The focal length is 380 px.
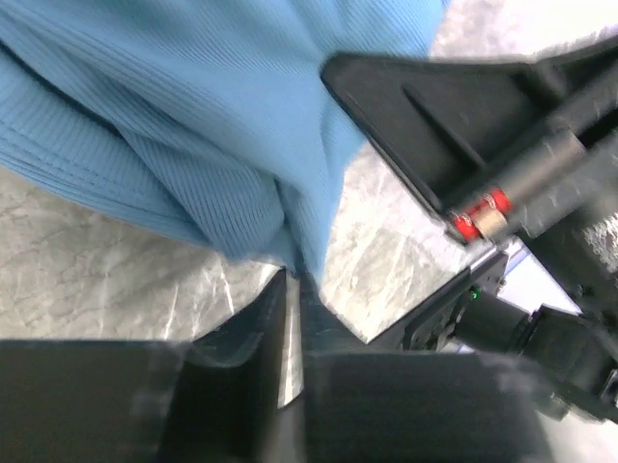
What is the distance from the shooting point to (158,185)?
12.4 cm

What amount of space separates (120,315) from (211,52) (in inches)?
4.28

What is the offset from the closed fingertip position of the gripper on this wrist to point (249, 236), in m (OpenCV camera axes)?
(-0.014, -0.017, -0.017)

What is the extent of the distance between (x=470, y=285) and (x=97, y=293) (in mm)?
362

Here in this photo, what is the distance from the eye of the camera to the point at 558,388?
0.994ft

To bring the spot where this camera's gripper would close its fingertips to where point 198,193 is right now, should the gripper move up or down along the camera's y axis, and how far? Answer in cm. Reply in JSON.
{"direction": "up", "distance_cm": 3.1}

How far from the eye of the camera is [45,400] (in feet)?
0.101

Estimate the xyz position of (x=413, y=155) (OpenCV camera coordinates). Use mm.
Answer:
(41, -31, 147)

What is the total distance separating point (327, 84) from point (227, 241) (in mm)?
78

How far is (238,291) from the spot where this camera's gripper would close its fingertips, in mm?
55

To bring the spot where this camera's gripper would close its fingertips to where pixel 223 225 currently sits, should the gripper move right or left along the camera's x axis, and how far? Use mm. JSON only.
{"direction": "left", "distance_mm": 23}

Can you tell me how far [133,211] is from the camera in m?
0.123

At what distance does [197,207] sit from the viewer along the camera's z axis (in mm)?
125

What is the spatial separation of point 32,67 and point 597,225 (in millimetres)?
186

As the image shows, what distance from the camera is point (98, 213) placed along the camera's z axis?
0.440 ft

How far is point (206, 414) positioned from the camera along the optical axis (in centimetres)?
4.2

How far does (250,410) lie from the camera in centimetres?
5.4

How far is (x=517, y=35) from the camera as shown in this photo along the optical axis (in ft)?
0.963

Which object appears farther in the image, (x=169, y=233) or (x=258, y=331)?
(x=169, y=233)

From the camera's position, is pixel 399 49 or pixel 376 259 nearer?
pixel 399 49

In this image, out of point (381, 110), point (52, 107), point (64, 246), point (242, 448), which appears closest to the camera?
point (242, 448)

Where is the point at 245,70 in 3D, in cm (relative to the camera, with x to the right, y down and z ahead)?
(-2.2, -5.8, 13.3)

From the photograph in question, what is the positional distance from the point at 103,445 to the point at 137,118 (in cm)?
10.4

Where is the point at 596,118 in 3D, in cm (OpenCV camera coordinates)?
(9.8, -3.9, 12.7)

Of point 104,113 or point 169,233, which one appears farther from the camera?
point 169,233

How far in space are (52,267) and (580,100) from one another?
7.49 inches

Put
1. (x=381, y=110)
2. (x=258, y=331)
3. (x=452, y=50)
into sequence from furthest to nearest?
(x=452, y=50) > (x=381, y=110) > (x=258, y=331)
